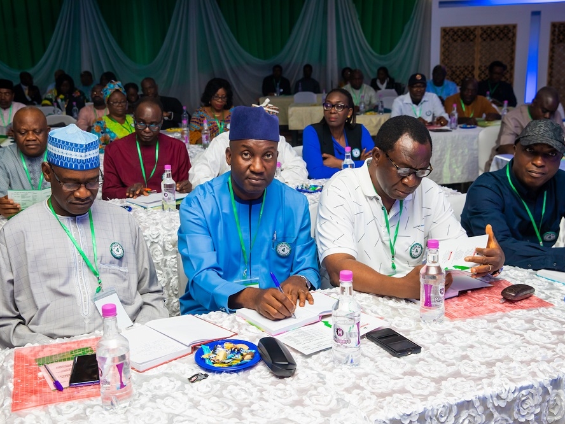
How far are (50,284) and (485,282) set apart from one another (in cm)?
173

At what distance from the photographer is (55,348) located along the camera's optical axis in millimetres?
1763

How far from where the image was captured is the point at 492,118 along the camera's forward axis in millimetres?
8014

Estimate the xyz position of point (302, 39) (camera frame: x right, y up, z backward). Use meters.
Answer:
(0.49, 4.18, -13.57)

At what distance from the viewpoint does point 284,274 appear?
8.45 feet

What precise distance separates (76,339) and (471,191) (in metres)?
2.05

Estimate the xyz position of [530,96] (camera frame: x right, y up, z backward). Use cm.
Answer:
(576, 268, -1293)

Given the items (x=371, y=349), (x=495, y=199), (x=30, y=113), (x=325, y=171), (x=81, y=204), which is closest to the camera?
(x=371, y=349)

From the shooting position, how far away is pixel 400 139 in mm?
2322

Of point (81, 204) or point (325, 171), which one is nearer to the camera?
point (81, 204)

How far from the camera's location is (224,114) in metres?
6.19

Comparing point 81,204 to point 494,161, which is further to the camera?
point 494,161

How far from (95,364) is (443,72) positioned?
10.1 m

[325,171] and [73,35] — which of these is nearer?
[325,171]

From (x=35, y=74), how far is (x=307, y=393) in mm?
12719

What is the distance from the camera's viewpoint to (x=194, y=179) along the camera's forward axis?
4361 millimetres

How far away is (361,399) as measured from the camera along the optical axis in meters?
1.46

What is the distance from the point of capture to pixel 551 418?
1.60m

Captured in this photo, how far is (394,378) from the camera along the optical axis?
156 cm

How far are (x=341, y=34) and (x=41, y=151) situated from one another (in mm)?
11230

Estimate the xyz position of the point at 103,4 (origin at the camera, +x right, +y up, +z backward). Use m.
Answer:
(-4.04, 4.67, -12.71)

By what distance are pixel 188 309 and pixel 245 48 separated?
11.9 metres

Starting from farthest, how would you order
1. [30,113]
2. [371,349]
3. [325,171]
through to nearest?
[325,171] → [30,113] → [371,349]
